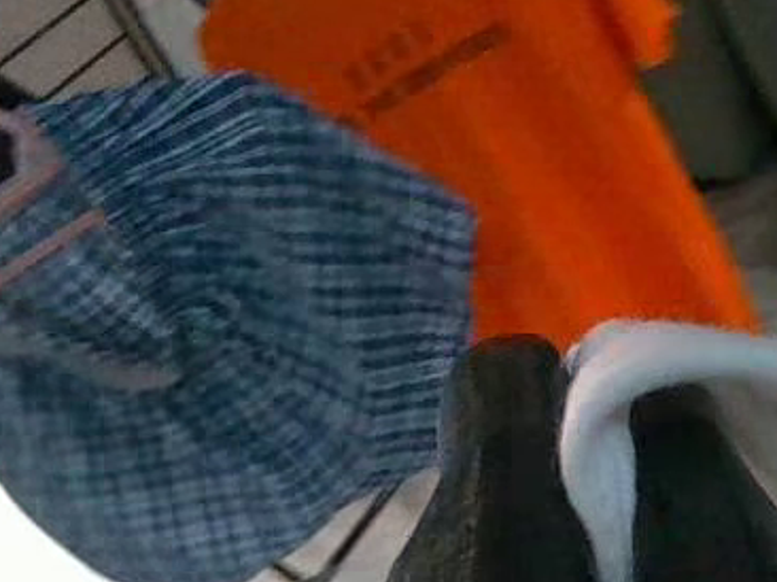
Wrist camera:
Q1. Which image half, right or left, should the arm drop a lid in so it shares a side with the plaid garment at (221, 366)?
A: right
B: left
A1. B

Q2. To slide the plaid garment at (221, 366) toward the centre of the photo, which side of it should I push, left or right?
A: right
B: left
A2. B

